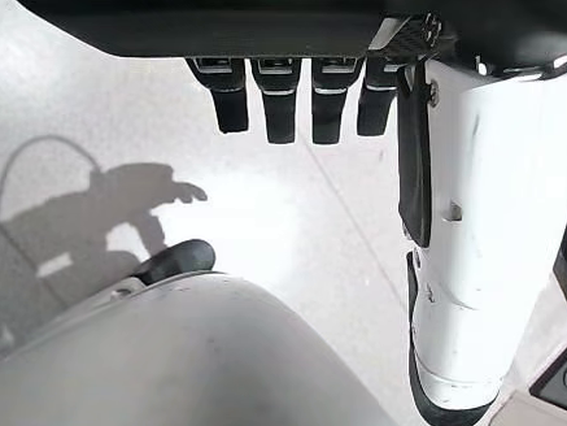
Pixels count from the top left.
Depth check: is pixel column 47, row 243 in front of pixel column 565, row 260 from the camera's point of view?

Yes

Give me the direct distance from pixel column 39, row 259 to pixel column 75, row 60. Give it in millimeters. Leave out the unit.

289

how far apart pixel column 77, row 207 and pixel column 70, row 134
Give it in millimeters. Leave out the unit.

106

depth from camera for pixel column 70, row 134
Give it in millimeters. Leave out the unit.

613

depth of pixel column 254, row 273
Give it in millimeters. Leave out the unit.

727

What's the distance to pixel column 75, row 60 from the camera position (millimeters)? Leave out the unit.

596

How far from the camera would you say pixel column 77, row 207 is (millimeters)? Leave out the unit.

634

